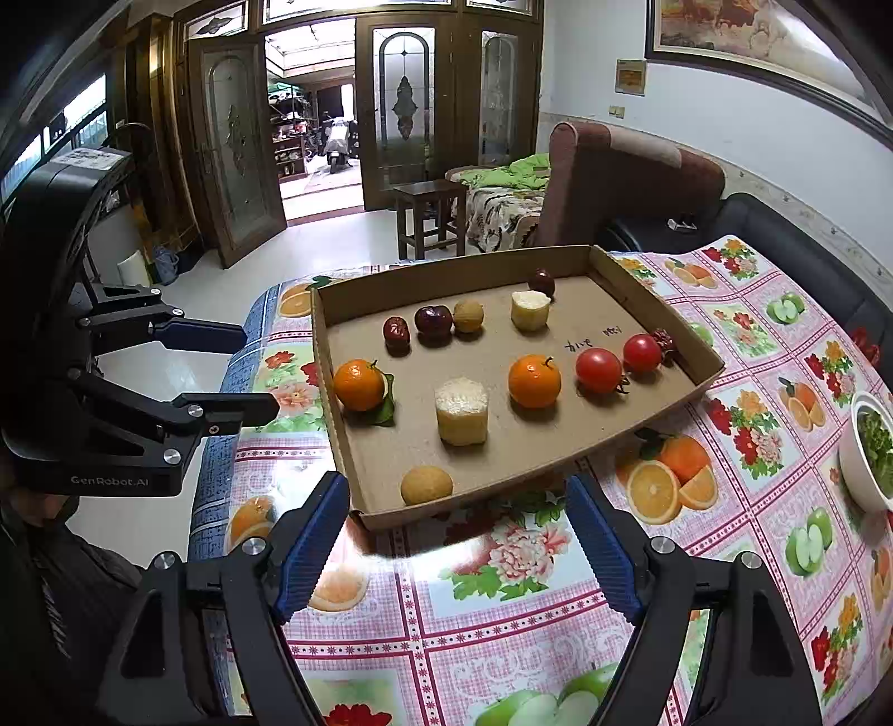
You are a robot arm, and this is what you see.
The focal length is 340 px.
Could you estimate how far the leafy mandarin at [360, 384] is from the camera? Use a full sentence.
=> In camera coordinates, the leafy mandarin at [360, 384] has a depth of 20.8 centimeters.
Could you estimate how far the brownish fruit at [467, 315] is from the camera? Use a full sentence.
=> In camera coordinates, the brownish fruit at [467, 315] has a depth of 26.9 centimeters.
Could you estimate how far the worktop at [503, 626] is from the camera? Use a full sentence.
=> In camera coordinates, the worktop at [503, 626] has a depth of 14.2 centimeters.
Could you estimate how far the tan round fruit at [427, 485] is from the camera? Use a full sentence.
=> In camera coordinates, the tan round fruit at [427, 485] has a depth of 17.3 centimeters.
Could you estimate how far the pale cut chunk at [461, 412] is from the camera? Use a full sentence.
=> In camera coordinates, the pale cut chunk at [461, 412] has a depth of 19.1 centimeters.
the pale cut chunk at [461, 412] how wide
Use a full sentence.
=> To grasp the pale cut chunk at [461, 412], the gripper must open about 2.9 centimeters.
